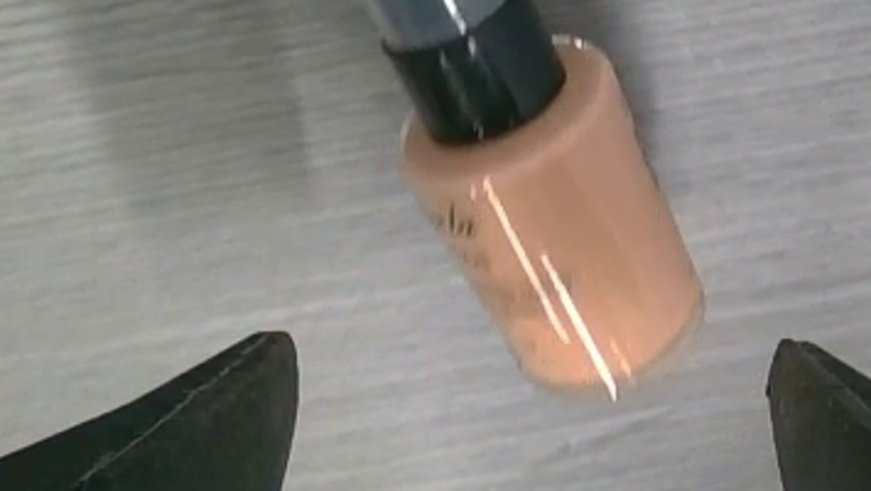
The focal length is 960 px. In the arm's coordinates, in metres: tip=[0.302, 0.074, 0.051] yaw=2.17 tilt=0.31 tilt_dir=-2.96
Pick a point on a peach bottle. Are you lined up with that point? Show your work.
Peach bottle: pixel (538, 236)
Spot straight below the gripper: (523, 334)
Error right in the image ≈ 0.003 m
Error up in the image ≈ 0.020 m
Image right, in the arm's axes = (cos(yaw), sin(yaw)) = (cos(2.17), sin(2.17)) = (-0.564, 0.826)
Image up, in the arm's axes = (-sin(yaw), cos(yaw)) = (-0.826, -0.564)
Move = error right × image right + error up × image up = 0.003 × (-0.564, 0.826) + 0.020 × (-0.826, -0.564) = (-0.018, -0.009) m
New position = tip + move = (0.302, 0.074) + (-0.018, -0.009) = (0.284, 0.065) m
Distance to move = √((-0.018)² + (-0.009)²) = 0.02012 m
Lined up (within 0.02 m)? 0.02012 ≥ 0.02, so no
